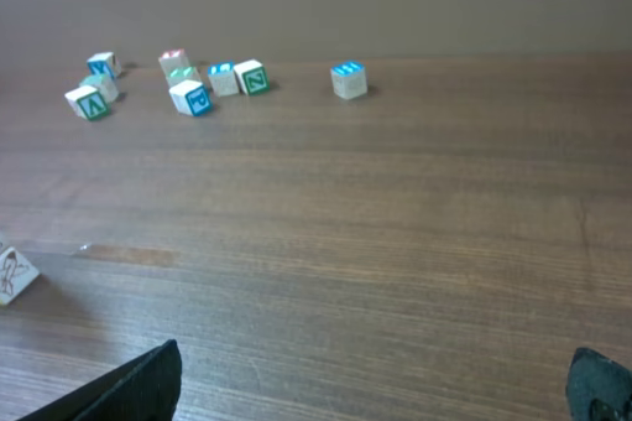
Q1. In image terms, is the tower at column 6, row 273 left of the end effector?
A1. yes

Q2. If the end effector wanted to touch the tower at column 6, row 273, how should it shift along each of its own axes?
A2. 0.255m to the left, then 0.077m down, then 0.160m forward

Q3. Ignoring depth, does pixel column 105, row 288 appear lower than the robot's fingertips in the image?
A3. no

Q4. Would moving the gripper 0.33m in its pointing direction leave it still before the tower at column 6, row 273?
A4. no

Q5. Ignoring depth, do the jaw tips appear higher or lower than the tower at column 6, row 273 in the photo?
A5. lower

